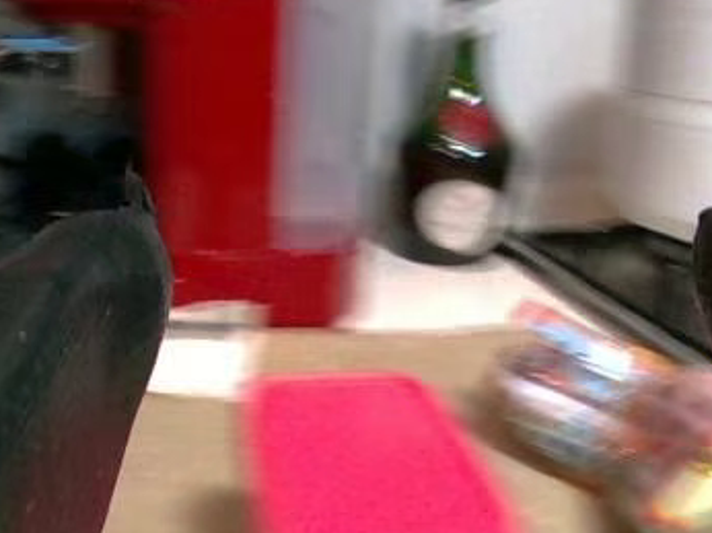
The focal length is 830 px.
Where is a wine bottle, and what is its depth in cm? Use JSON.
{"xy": [453, 155], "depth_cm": 60.1}
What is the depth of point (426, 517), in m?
0.21
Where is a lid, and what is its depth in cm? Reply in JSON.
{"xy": [377, 499], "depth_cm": 21.3}
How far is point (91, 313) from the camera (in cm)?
7.5
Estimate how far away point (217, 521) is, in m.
0.30
